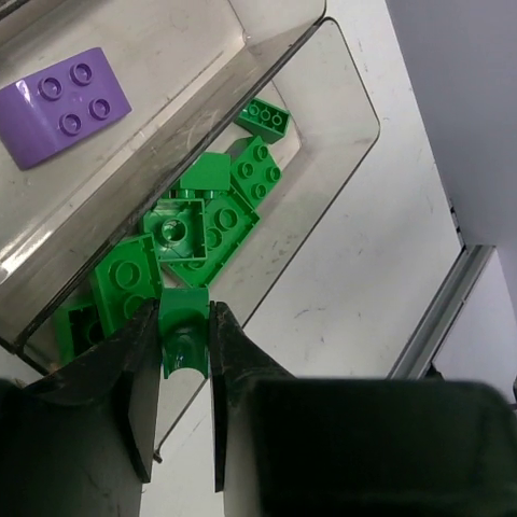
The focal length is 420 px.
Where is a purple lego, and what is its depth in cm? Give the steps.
Position in the image: (60, 101)
Endpoints: (0, 137), (114, 76)
Apparent size = √((114 − 0)² + (137 − 76)²) = 129 px
Physical size ≈ 5.8 cm
Depth = focal length × physical size ÷ apparent size = 420 × 5.8 ÷ 129 = 18.9 cm
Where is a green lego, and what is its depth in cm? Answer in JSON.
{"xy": [186, 347], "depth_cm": 13.8}
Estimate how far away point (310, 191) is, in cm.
26.5
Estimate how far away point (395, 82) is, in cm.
36.8
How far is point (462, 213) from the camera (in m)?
0.510
